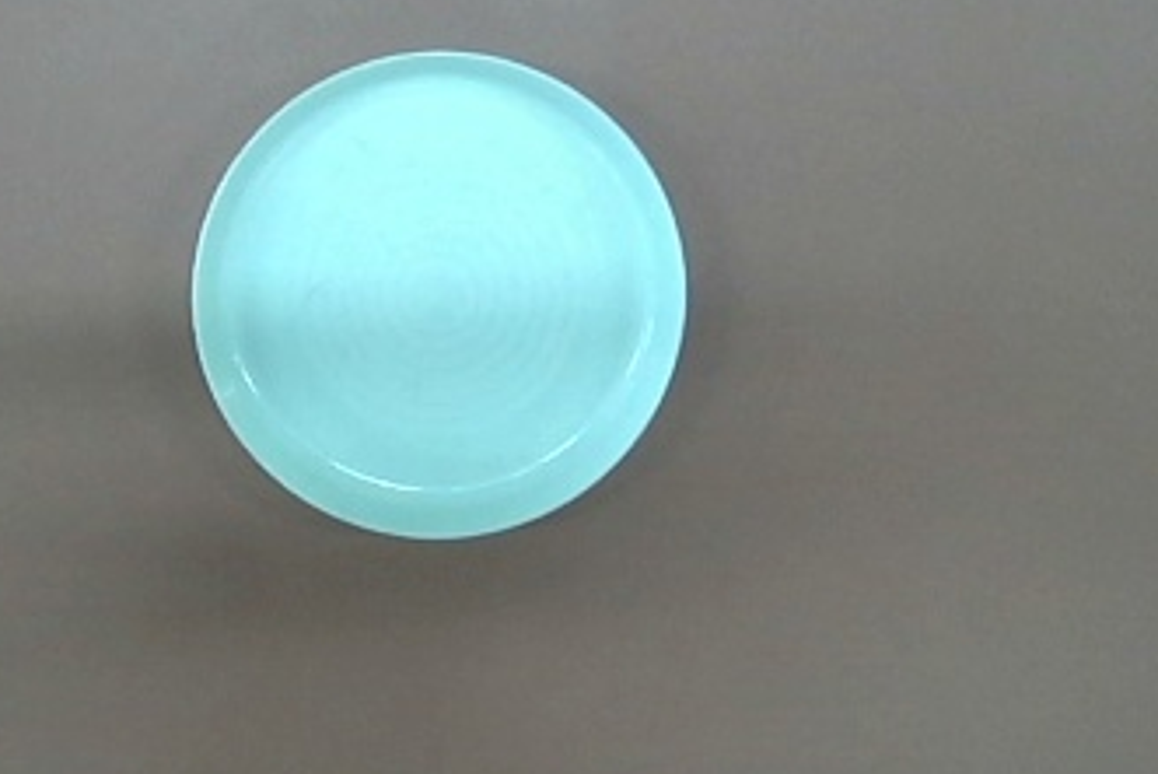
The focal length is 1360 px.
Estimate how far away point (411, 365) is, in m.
0.525
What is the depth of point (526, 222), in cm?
51.5
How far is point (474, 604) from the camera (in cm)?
54.4
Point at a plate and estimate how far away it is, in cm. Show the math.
Position in the image: (439, 264)
Edge pixels: (194, 295), (683, 295)
Size in the image = 683 − 194 = 489 px
Actual size ≈ 18.5 cm
Depth = focal length × actual size ÷ size in the image = 1360 × 18.5 ÷ 489 = 51.5 cm
